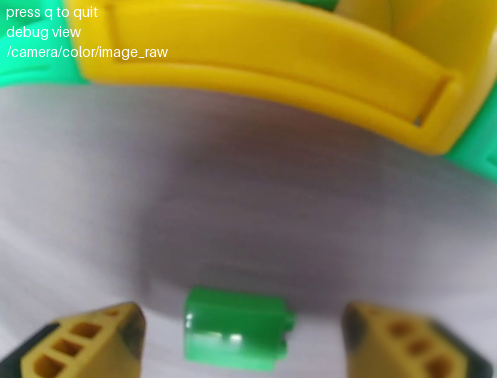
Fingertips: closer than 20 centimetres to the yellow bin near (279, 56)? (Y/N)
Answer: Y
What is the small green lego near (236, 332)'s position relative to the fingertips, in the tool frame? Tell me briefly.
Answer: 0.6 centimetres left, 0.4 centimetres down and 0.4 centimetres back to reach the small green lego near (236, 332).
